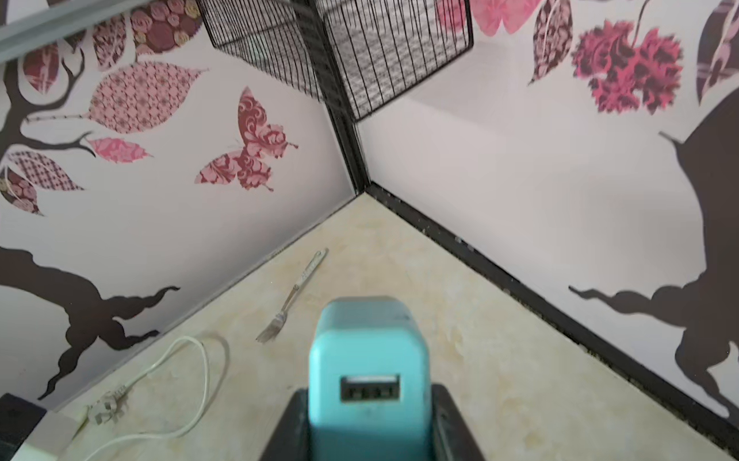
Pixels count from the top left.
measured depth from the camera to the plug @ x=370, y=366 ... 83 millimeters
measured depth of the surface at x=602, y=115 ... 346 millimeters
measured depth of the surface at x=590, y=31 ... 309 millimeters
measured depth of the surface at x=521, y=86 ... 394 millimeters
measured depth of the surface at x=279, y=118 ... 685 millimeters
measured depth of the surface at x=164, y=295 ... 713 millimeters
